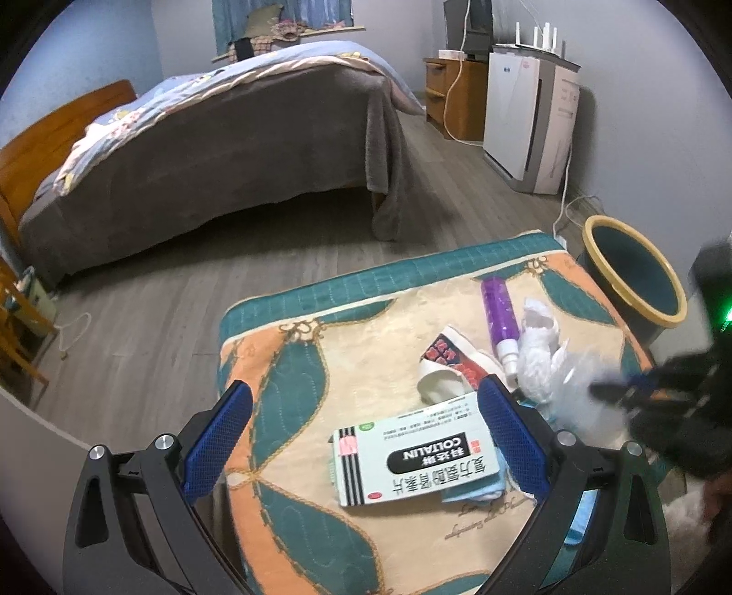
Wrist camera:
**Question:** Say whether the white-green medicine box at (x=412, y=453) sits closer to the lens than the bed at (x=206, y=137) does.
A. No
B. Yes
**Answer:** B

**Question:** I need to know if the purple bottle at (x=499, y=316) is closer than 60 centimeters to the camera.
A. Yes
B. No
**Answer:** A

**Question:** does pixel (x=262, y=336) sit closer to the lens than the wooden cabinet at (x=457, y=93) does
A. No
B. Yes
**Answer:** B

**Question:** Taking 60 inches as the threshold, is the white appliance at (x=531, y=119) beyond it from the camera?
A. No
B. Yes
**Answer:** A

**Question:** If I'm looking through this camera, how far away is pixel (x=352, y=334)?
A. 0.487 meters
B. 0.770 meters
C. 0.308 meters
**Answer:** C

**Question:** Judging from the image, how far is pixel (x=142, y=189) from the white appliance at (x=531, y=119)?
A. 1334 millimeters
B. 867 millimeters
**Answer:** A

